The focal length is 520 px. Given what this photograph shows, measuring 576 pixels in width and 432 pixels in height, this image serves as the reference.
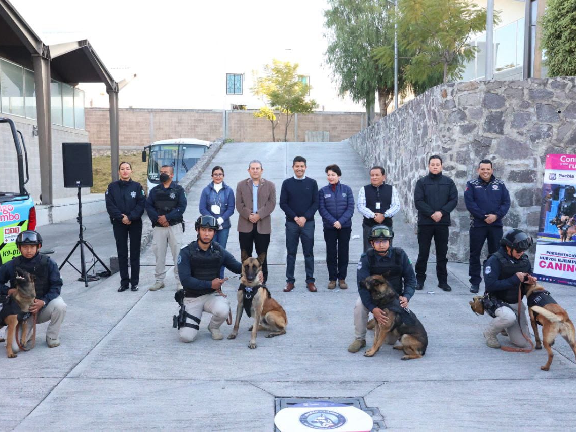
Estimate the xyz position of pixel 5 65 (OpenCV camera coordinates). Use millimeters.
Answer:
(-9698, -5179, 17932)

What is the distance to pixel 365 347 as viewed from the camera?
5.57 m

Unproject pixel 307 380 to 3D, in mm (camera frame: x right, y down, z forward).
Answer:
(177, 1477, 4720)

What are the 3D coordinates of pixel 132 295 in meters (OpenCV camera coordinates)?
(-2.26, 1.15, 7.64)

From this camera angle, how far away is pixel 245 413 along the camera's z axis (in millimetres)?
4073

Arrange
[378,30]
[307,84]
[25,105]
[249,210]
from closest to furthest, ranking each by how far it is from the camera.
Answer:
[249,210] < [25,105] < [378,30] < [307,84]

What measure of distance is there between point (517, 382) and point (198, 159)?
15259 millimetres

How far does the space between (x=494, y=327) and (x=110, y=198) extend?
5438mm

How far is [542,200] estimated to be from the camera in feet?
27.2

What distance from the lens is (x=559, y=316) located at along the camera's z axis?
4.71m

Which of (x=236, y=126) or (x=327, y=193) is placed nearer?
(x=327, y=193)

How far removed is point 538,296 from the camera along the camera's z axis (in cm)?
506

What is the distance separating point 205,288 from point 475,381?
282 cm

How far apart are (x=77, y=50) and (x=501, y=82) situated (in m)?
16.7

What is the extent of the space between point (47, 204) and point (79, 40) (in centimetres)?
615

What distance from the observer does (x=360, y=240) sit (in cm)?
1090

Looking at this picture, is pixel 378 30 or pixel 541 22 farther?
pixel 378 30

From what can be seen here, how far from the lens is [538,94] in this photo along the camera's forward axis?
8.87 m

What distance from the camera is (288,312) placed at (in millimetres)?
6828

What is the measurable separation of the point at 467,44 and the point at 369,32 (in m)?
12.0

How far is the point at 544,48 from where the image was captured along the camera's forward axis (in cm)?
1187

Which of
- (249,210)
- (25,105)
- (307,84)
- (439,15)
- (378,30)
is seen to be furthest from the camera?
(307,84)

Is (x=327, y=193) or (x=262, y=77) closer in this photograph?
(x=327, y=193)
